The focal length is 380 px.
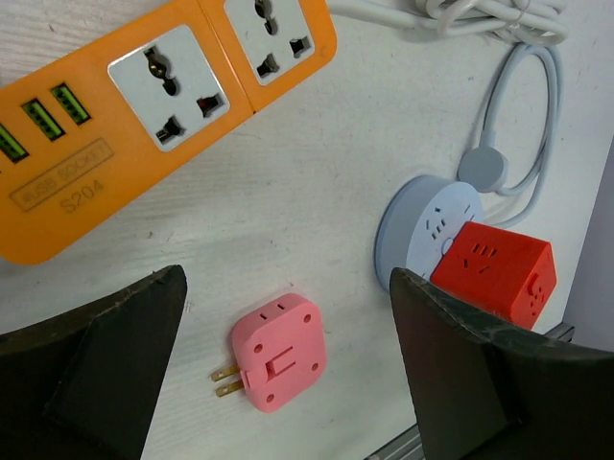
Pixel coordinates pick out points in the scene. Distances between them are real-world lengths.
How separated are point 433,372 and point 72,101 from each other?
0.136m

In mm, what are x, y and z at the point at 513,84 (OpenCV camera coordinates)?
(194, -135, 338)

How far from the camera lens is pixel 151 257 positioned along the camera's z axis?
178mm

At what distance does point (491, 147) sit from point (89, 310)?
306 mm

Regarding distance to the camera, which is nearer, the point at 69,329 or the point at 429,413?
the point at 69,329

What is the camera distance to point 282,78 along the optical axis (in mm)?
161

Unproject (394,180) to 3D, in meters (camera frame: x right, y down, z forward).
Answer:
(0.068, -0.038, 0.272)

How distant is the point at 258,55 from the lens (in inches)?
5.94

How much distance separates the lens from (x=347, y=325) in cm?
28.3

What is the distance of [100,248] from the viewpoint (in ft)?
0.536

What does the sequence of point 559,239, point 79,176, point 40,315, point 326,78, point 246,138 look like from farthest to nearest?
point 559,239 → point 326,78 → point 246,138 → point 40,315 → point 79,176

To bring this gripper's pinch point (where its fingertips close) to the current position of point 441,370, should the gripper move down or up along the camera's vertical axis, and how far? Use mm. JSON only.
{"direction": "down", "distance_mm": 18}

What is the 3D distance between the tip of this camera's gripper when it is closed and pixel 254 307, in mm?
82

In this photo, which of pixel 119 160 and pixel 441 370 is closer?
pixel 441 370

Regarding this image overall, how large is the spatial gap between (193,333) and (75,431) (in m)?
0.125

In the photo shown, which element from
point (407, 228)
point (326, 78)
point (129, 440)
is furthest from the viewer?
point (407, 228)

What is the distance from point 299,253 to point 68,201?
0.137 meters

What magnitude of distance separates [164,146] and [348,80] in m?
0.129

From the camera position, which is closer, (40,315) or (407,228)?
(40,315)

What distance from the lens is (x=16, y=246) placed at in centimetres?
11.9

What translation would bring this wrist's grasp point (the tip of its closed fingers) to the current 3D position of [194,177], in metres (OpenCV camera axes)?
(-0.045, -0.044, 0.031)

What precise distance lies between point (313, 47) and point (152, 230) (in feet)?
0.363

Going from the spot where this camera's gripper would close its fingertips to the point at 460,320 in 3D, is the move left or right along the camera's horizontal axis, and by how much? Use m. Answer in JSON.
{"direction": "right", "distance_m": 0.044}

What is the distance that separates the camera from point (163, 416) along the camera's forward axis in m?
0.205

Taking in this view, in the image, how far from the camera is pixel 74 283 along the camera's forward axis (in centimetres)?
16.1

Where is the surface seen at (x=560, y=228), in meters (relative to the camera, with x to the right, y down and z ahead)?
(0.359, -0.007, 0.513)

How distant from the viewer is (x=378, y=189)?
26.3 centimetres
